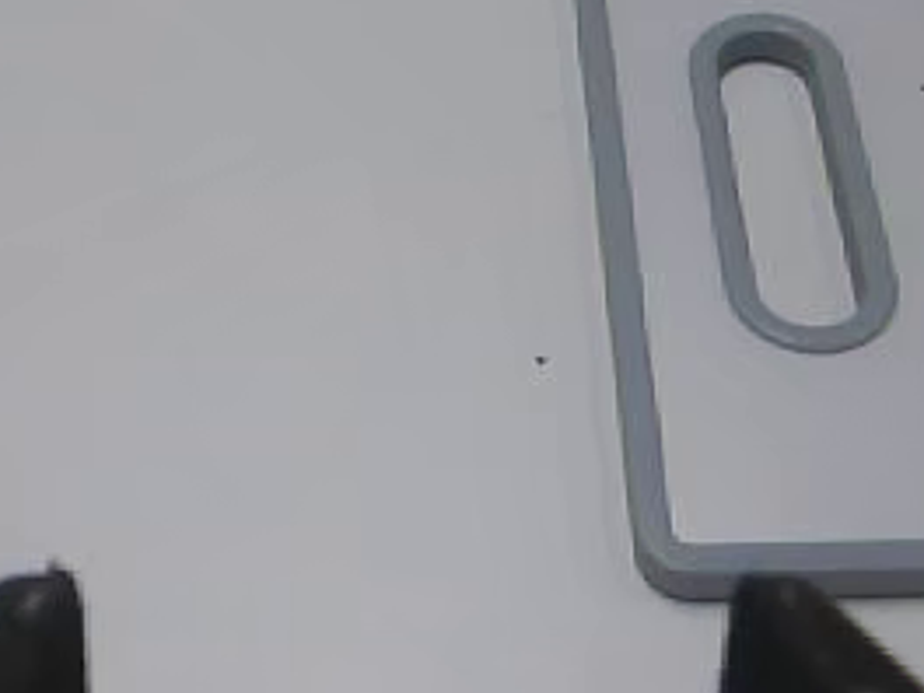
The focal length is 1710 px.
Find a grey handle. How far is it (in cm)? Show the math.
Pixel: (785, 40)
Edges: (711, 203), (864, 166)
Size in the image = sqrt((864 - 711)^2 + (203 - 166)^2) = 157 px
Physical size ≈ 4.0 cm
Depth = focal length * physical size / size in the image = 1710 * 4.0 / 157 = 43.6 cm
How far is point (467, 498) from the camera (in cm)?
39.2
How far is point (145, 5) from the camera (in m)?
0.501
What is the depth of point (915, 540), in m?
0.372
